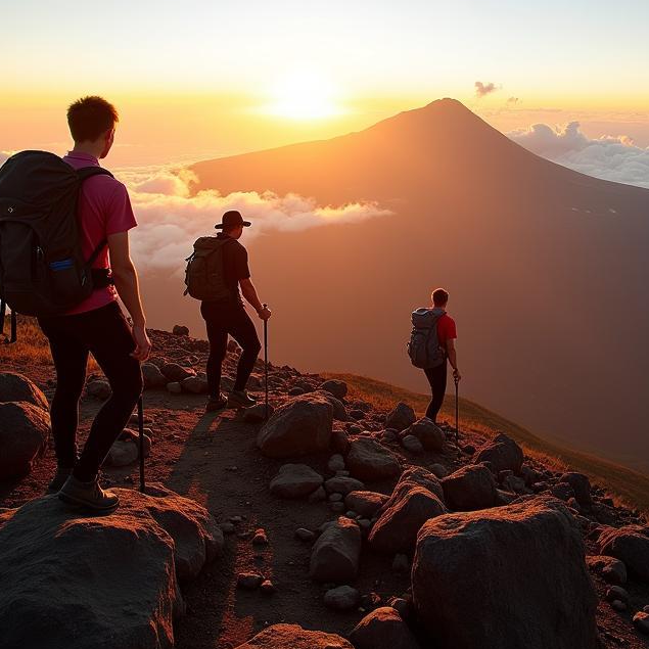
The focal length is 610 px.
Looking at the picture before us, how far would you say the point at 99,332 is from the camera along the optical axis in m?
5.53

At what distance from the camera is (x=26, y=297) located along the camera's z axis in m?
5.16

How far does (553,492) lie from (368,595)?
5.56 metres

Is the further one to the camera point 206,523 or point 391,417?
point 391,417

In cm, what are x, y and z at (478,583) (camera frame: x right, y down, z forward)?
(141, 232, 557)

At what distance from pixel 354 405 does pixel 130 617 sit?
31.0ft

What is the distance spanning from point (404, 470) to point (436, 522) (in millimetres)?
3424

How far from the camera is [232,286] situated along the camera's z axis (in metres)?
10.9

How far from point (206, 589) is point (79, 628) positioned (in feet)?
7.22

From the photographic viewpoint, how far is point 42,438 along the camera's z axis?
839 cm

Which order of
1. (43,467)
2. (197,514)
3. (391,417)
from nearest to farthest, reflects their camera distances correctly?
(197,514) → (43,467) → (391,417)

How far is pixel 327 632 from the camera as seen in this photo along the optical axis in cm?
606

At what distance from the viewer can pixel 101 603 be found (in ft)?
15.7

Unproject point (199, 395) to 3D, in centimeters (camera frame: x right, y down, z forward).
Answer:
(-247, 141, 1291)

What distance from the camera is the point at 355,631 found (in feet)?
18.8

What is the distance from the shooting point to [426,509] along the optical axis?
24.1 ft

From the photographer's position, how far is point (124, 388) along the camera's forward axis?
5.73 meters

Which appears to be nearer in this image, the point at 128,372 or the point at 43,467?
the point at 128,372

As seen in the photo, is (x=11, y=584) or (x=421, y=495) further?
(x=421, y=495)

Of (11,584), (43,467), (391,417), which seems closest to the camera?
(11,584)

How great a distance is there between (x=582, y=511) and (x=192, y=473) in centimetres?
691

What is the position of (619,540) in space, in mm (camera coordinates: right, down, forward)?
(4264, 3105, 8630)

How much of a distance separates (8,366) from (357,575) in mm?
9472
